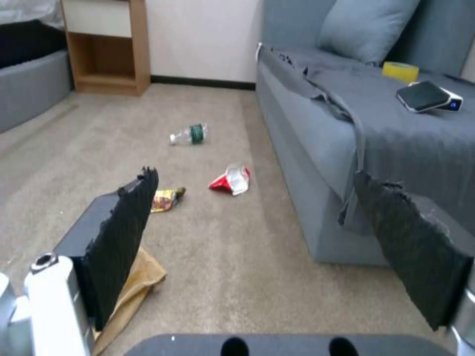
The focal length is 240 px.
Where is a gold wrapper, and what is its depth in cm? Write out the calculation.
Position in the image: (166, 199)
Opposite edges: (166, 189), (169, 210)
Span in the image = sqrt((169 - 166)^2 + (210 - 189)^2) = 21 px
True span: about 6.5 cm
Depth = focal length * true span / span in the image = 240 * 6.5 / 21 = 74.3 cm
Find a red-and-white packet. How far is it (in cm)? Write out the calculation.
Position in the image: (231, 180)
Opposite edges: (214, 180), (249, 180)
Span in the image = 249 - 214 = 35 px
True span: about 12.6 cm
Depth = focal length * true span / span in the image = 240 * 12.6 / 35 = 86.4 cm
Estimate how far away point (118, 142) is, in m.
1.075
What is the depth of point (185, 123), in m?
1.300
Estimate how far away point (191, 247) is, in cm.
64.6
